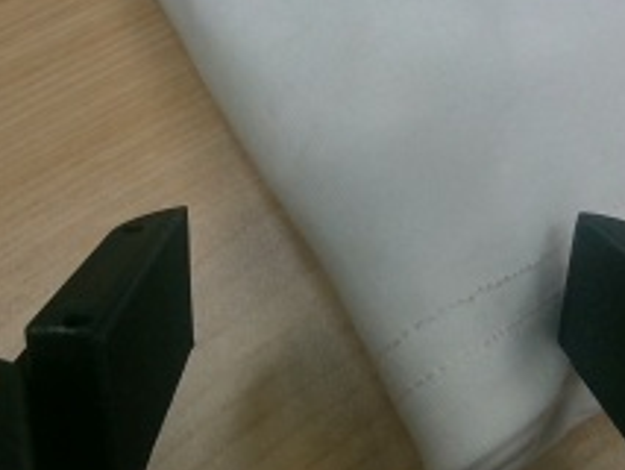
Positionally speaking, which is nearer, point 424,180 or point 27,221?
point 424,180

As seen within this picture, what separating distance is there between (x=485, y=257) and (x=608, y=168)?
2.3cm

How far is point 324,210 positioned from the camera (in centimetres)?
10.0

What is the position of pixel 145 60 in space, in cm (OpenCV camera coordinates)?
(-4.1, -4.3, 15.6)

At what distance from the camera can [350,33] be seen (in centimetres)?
10.5

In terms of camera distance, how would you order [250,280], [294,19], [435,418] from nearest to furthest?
[435,418] → [294,19] → [250,280]

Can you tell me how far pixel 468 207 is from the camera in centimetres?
9.4

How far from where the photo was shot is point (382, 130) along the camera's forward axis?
0.322 feet

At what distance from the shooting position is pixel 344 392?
4.69 inches

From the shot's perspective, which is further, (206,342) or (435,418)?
(206,342)

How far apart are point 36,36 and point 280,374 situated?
0.361 ft

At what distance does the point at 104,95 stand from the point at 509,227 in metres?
0.104

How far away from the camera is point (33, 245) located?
138 millimetres

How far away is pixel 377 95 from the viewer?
10.0cm

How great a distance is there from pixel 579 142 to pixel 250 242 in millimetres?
67

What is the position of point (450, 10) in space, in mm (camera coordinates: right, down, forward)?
(23, -37, 104)

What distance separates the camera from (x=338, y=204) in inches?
3.87

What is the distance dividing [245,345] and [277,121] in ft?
0.148

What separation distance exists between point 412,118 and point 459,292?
0.028m

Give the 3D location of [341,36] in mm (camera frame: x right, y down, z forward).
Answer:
(5, -33, 105)

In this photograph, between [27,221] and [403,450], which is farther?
[27,221]

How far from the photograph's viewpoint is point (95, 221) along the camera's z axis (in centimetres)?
13.9

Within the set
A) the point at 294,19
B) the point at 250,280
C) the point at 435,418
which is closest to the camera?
the point at 435,418
